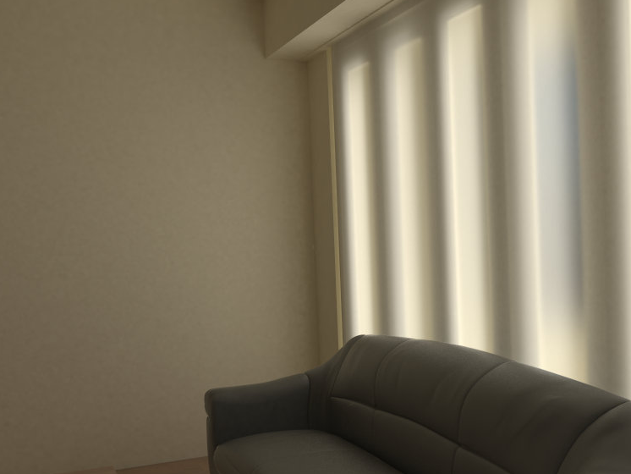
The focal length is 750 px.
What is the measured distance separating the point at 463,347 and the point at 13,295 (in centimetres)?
275

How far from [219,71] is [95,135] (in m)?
0.91

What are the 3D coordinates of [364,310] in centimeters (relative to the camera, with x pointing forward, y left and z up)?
(443, -29, -43)

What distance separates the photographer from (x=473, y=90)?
3322 mm

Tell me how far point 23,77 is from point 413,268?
2574 millimetres

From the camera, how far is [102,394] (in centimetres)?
462

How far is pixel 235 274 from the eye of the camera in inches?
195

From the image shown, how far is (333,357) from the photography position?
4017mm

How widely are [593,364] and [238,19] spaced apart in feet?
10.9

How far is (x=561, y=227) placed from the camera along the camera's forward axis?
9.27ft

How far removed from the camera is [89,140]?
4.61 meters

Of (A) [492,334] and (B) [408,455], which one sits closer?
(B) [408,455]

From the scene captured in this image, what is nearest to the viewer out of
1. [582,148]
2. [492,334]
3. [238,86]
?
[582,148]

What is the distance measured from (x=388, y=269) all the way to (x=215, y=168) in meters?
1.46

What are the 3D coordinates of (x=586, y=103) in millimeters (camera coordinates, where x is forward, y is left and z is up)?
(2682, -964, 473)

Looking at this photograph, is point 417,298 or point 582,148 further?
point 417,298

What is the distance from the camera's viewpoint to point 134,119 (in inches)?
186

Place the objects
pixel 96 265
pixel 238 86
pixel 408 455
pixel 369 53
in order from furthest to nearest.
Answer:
1. pixel 238 86
2. pixel 96 265
3. pixel 369 53
4. pixel 408 455

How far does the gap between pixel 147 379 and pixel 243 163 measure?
153cm

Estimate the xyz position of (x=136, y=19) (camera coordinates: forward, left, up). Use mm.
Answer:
(4733, 1122, 1360)

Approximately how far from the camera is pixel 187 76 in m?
4.85

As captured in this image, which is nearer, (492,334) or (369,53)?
(492,334)

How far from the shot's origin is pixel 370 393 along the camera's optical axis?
3.42 metres
